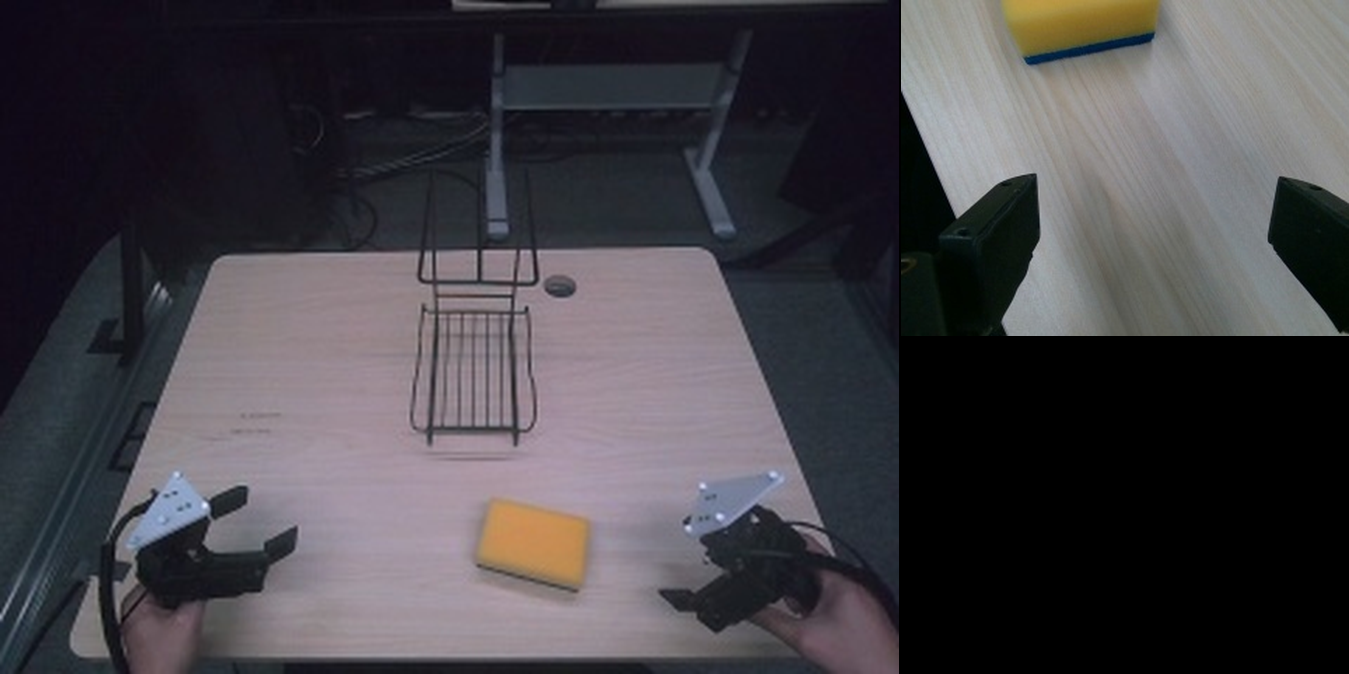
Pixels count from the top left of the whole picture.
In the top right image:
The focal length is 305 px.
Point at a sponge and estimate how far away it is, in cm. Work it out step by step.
Position in the image: (1081, 24)
Edges: (1011, 32), (1155, 32)
Apparent size = 1155 − 1011 = 144 px
Physical size ≈ 7.0 cm
Depth = focal length × physical size / apparent size = 305 × 7.0 / 144 = 14.8 cm
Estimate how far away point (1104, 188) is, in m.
0.148
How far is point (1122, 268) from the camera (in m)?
0.141
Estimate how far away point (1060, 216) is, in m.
0.144
